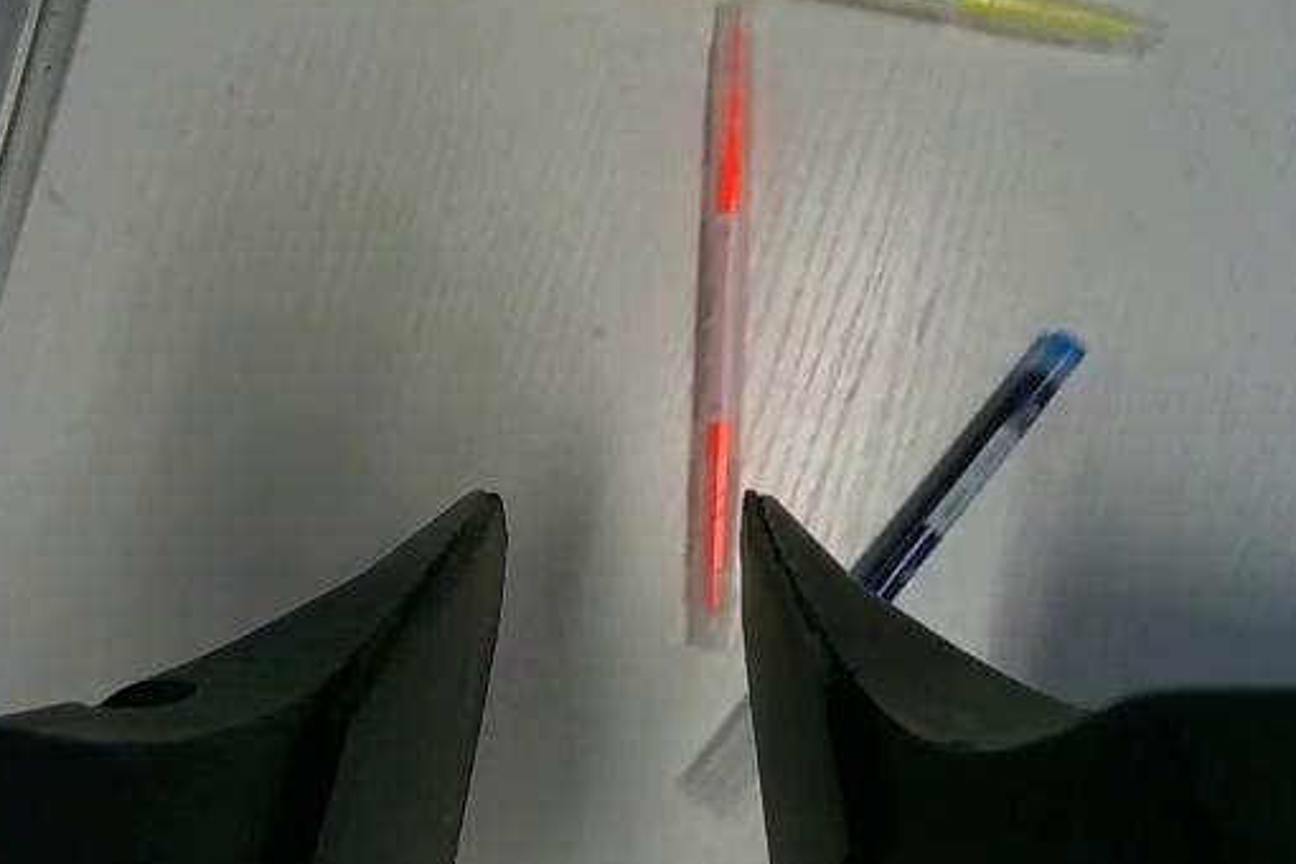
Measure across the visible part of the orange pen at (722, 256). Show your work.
Real size ≈ 15.4 cm
Opposite edges: (710, 644), (731, 1)
Size in pixels = √((731 - 710)² + (644 - 1)²) = 643 px
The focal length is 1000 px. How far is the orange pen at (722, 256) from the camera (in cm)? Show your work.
Distance = focal length × real size / size in pixels = 1000 × 15.4 / 643 = 24.0 cm
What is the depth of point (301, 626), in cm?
9.3
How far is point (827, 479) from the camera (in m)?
0.24
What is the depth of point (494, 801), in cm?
23.2
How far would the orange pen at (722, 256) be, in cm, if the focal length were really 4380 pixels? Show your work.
Distance = focal length × real size / size in pixels = 4380 × 15.4 / 643 = 104.9 cm
